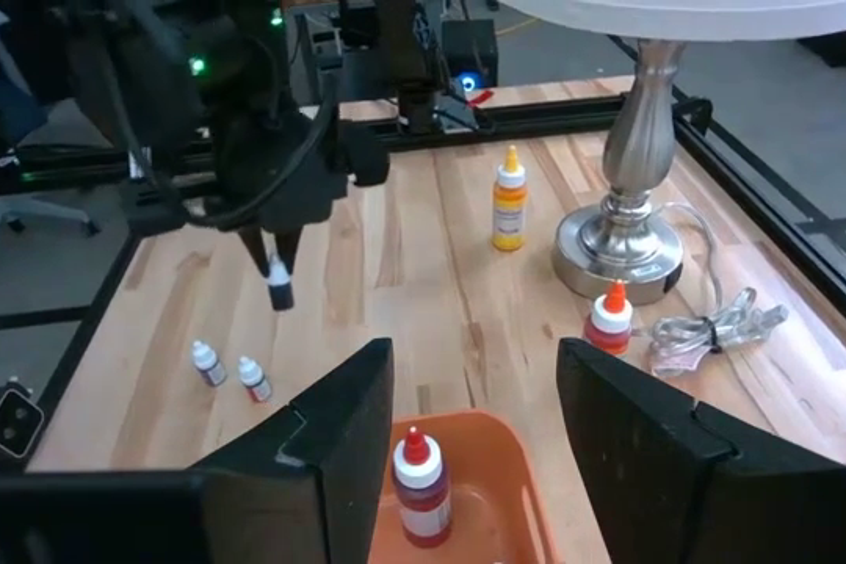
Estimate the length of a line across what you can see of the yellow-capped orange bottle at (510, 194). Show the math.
Physical size: about 11.2 cm
Opposite edges: (508, 250), (512, 146)
Size in pixels = sqrt((512 - 508)^2 + (250 - 146)^2) = 104 px
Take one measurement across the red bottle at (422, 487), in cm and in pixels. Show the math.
Physical size: about 3.1 cm
Opposite edges: (397, 493), (449, 482)
Size in pixels = sqrt((449 - 397)^2 + (493 - 482)^2) = 53 px
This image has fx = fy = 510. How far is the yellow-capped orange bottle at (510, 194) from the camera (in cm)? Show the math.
Depth = focal length * physical size / size in pixels = 510 * 11.2 / 104 = 54.9 cm
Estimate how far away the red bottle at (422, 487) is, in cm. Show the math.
Depth = focal length * physical size / size in pixels = 510 * 3.1 / 53 = 29.8 cm
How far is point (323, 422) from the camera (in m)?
0.069
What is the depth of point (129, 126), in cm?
24.5
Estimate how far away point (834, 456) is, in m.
0.377
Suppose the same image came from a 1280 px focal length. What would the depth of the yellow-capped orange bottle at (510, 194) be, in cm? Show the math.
Depth = focal length * physical size / size in pixels = 1280 * 11.2 / 104 = 137.8 cm
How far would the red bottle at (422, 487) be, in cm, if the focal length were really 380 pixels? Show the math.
Depth = focal length * physical size / size in pixels = 380 * 3.1 / 53 = 22.2 cm
